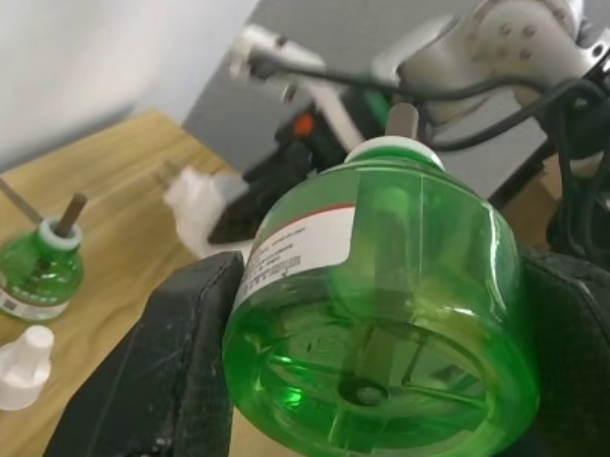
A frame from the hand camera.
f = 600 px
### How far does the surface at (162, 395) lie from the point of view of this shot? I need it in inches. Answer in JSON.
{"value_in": 2.5}

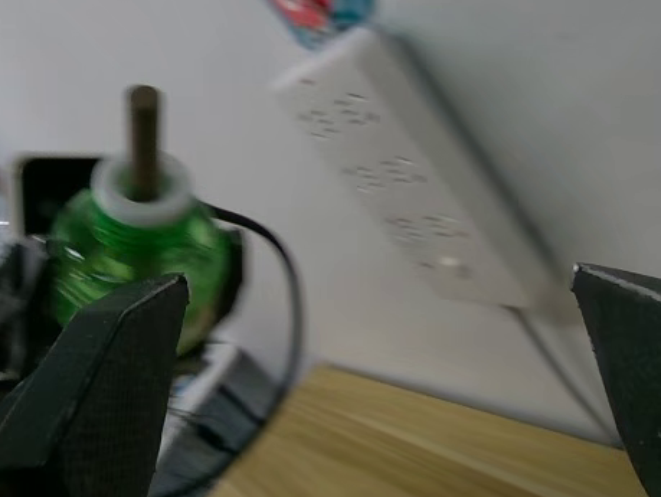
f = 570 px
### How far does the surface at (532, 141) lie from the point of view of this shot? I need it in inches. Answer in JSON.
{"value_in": 10.2}

